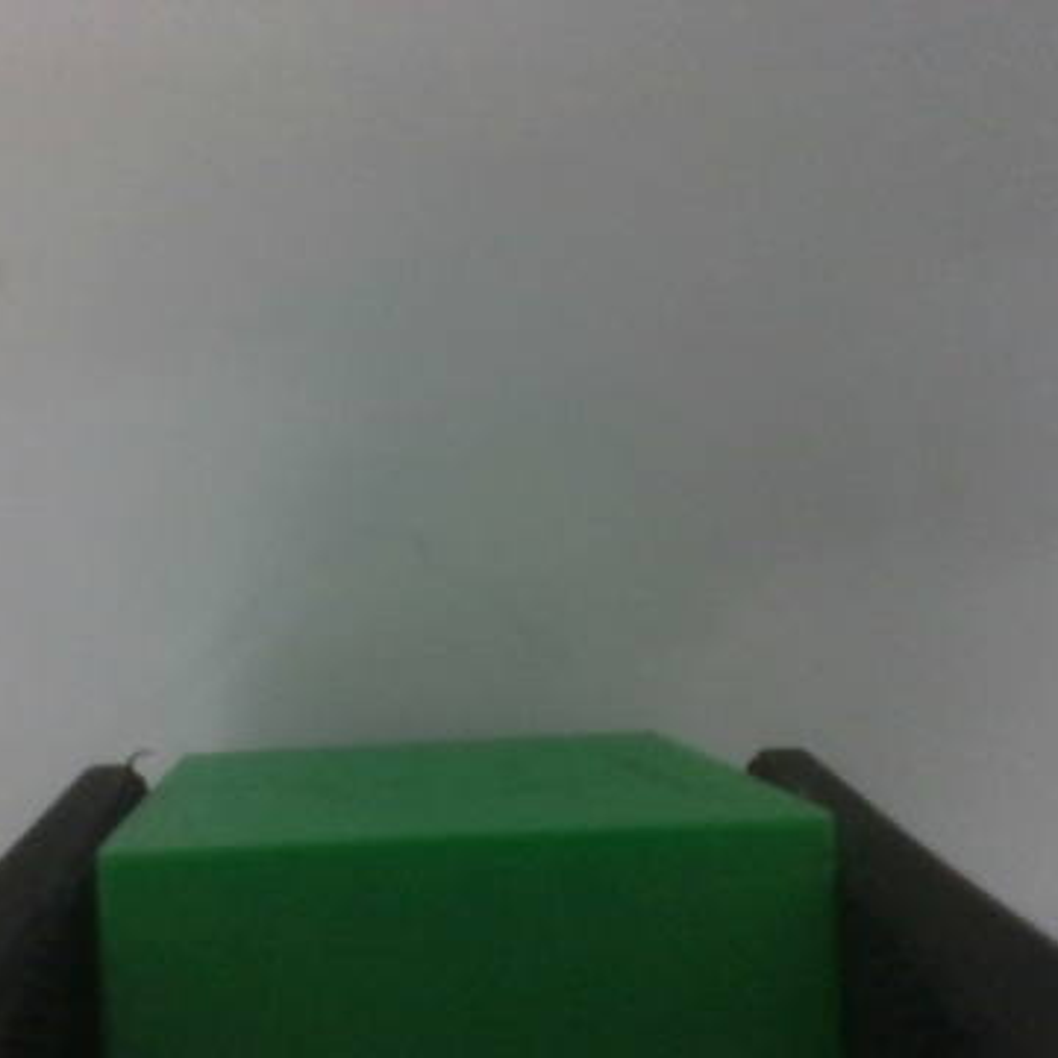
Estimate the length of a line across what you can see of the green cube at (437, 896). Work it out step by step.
Physical size ≈ 5.2 cm
Edges: (101, 896), (833, 896)
Size in the image = 833 − 101 = 732 px
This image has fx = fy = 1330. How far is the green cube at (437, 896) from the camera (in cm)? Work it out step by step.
Depth = focal length × physical size ÷ size in the image = 1330 × 5.2 ÷ 732 = 9.4 cm
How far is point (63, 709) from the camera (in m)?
0.155
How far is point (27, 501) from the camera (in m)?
0.155
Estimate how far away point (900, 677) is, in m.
0.162
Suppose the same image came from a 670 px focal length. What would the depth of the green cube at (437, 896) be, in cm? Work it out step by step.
Depth = focal length × physical size ÷ size in the image = 670 × 5.2 ÷ 732 = 4.8 cm
